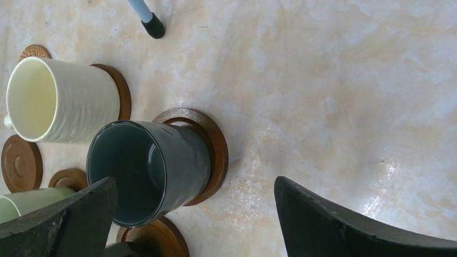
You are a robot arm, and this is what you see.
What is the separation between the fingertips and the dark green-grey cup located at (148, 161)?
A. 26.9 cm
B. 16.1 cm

B.

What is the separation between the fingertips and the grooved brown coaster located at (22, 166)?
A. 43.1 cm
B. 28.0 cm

A.

